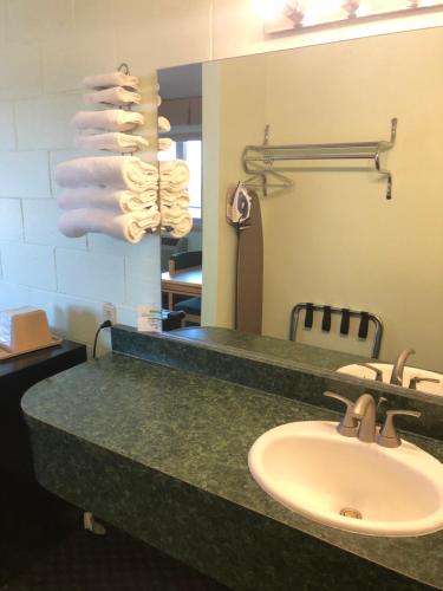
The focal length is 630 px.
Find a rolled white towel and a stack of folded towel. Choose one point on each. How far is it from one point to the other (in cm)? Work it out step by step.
Rolled white towel: at (108, 173), depth ~ 185.8 cm
Stack of folded towel: at (109, 176), depth ~ 186.3 cm
Difference in the image plane ~ 1.0 cm
Depth difference = 186.3 - 185.8 = 0.5 cm
Straight-line distance = sqrt(difference in the image plane**2 + depth difference**2) = sqrt(1.0**2 + 0.5**2) = 1.1 cm
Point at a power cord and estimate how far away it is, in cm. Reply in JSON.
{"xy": [97, 333], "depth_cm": 219.8}
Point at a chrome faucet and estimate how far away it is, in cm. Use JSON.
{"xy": [366, 421], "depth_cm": 153.7}
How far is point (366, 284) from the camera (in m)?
1.70
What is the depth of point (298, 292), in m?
1.79
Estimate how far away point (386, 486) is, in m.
1.49
